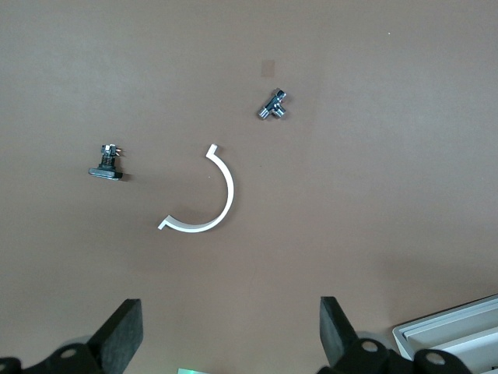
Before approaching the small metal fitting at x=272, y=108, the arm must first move 1.9 inches to the right and 6.9 inches up.
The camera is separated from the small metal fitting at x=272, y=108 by 21.2 inches.
